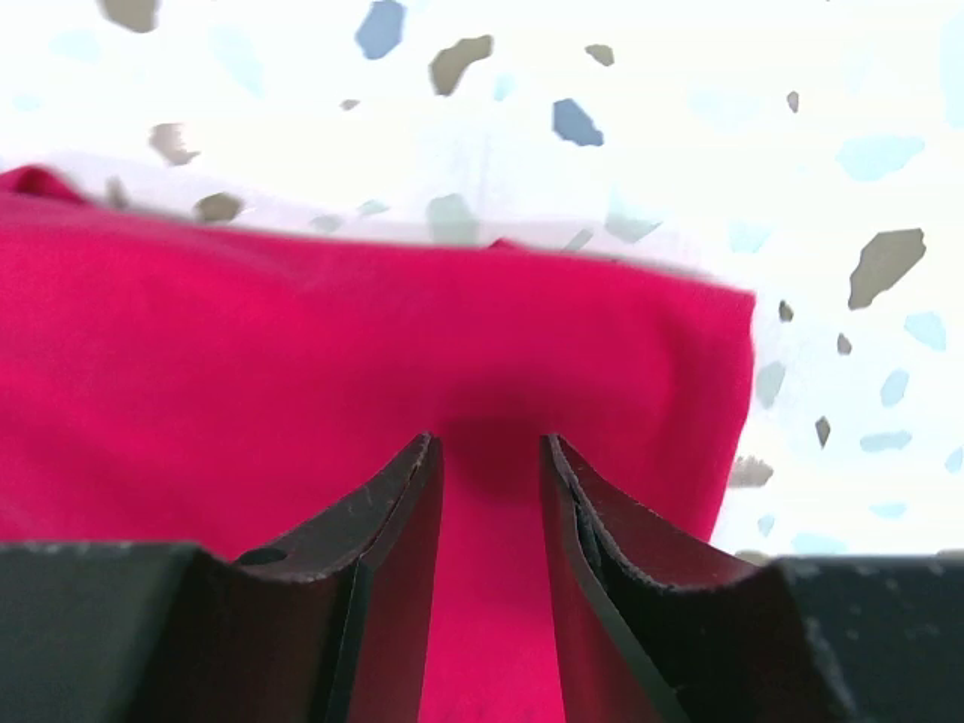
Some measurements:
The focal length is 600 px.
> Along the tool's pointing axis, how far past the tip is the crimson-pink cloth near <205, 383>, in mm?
19 mm along the approach axis.
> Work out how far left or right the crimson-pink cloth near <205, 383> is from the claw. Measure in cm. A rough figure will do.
Should be 8 cm to the left.
